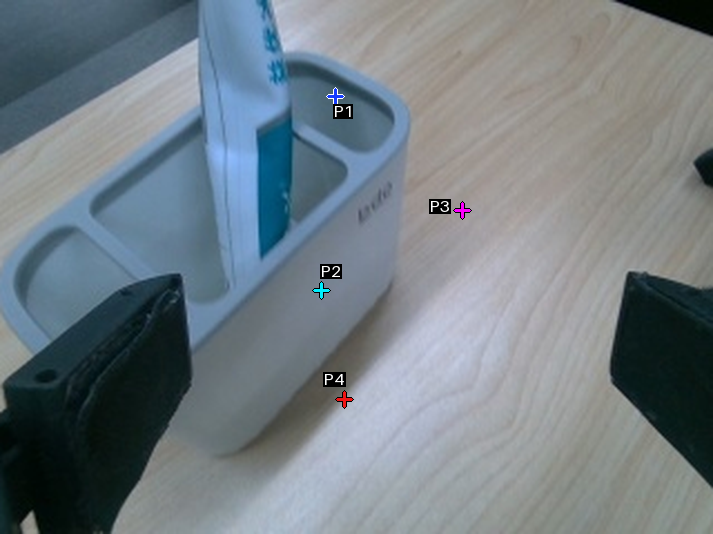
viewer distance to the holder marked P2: 0.194 metres
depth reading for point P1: 0.207 metres
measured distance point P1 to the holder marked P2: 0.084 metres
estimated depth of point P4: 0.241 metres
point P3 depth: 0.298 metres
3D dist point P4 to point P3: 0.136 metres
